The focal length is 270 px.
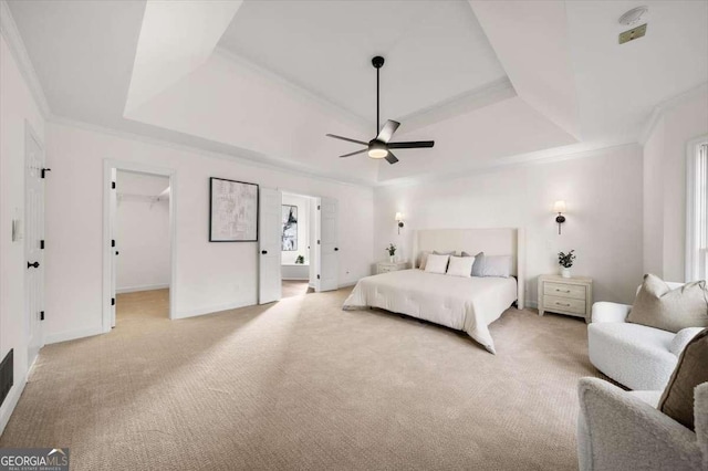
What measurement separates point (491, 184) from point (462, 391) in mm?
4132

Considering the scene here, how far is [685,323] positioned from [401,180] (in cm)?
483

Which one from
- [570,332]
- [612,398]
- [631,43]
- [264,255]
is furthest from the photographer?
[264,255]

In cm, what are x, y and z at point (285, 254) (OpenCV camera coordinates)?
(-222, 63, 891)

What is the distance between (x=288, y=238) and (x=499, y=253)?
629 centimetres

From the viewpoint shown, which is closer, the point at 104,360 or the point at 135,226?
the point at 104,360

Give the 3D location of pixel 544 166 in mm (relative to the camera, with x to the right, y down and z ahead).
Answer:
(3202, -1160, 4578)

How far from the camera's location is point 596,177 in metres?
4.12

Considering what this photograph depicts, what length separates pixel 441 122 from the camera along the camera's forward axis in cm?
479

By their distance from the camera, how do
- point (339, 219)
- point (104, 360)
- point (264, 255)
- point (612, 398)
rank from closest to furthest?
1. point (612, 398)
2. point (104, 360)
3. point (264, 255)
4. point (339, 219)

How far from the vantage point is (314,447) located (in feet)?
5.25

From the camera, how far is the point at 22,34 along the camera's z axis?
1.86 m

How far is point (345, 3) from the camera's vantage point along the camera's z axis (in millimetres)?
2529

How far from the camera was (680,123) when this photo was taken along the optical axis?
8.75 feet

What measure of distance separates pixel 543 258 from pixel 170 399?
5274mm

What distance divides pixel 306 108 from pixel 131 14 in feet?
9.26

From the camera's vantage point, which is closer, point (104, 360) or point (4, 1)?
point (4, 1)

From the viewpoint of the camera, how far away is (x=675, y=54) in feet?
6.89

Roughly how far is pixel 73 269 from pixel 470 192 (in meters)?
6.21

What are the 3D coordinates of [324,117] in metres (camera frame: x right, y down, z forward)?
(-0.51, -2.03, 4.71)

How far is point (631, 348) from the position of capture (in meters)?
2.05

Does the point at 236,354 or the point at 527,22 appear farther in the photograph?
the point at 236,354

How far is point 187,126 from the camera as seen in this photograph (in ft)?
11.7
